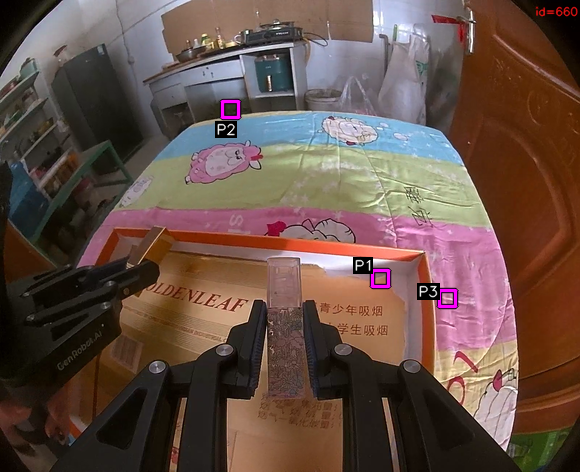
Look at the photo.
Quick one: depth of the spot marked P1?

16.0 centimeters

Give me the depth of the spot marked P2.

148.0 centimeters

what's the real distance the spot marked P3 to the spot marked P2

184.8 centimeters

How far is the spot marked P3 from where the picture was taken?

14.7 centimeters

